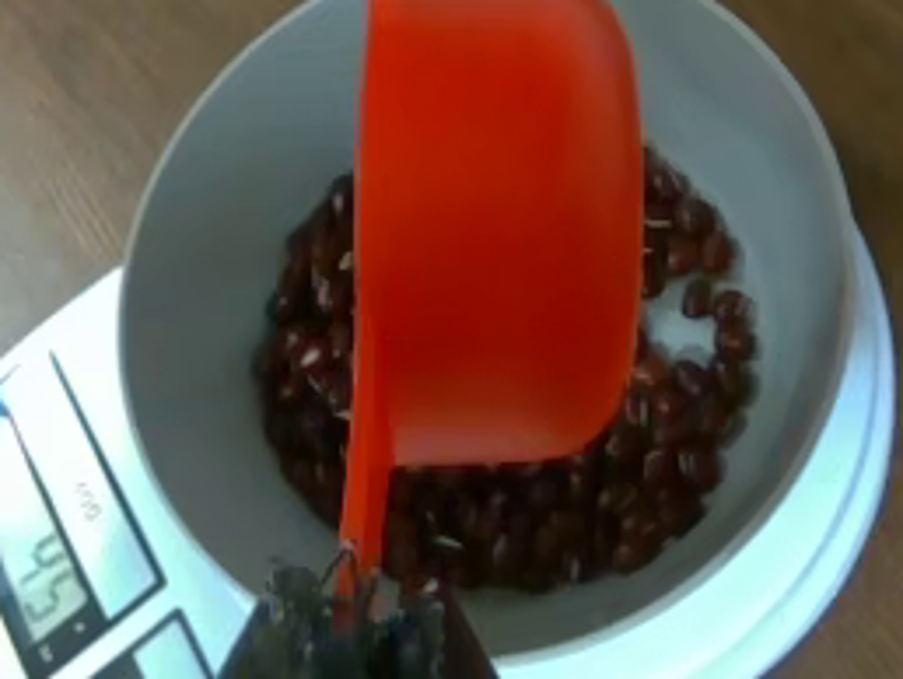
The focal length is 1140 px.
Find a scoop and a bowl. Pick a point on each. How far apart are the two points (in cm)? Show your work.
Scoop: at (502, 148), depth ≈ 10.7 cm
Bowl: at (260, 148), depth ≈ 21.9 cm
Difference across the image ≈ 3.5 cm
Depth difference = 21.9 − 10.7 = 11.2 cm
Total distance = √(difference across the image² + depth difference²) = √(3.5² + 11.2²) = 11.7 cm
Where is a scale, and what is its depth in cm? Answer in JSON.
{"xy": [82, 603], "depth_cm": 25.4}
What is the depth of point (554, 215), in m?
0.107
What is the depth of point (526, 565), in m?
0.198
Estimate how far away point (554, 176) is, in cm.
10.7
